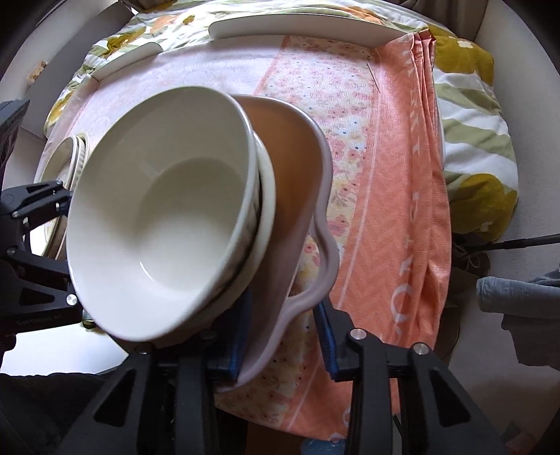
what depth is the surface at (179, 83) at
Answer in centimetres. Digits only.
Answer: 18.8
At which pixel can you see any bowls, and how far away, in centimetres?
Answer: (161, 217), 11.5 cm
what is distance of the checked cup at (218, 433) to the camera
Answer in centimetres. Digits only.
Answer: not in the image
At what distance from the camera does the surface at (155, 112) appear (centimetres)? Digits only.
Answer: 8.4
